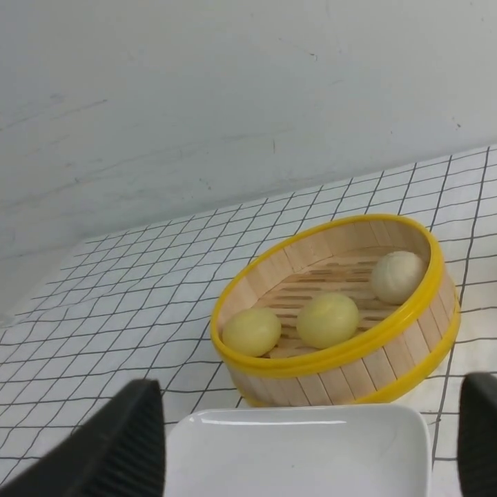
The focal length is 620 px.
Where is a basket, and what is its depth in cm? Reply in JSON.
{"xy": [354, 375], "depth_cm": 48.8}
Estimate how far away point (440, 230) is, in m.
0.700
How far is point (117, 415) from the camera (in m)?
0.099
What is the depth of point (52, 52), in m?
0.970
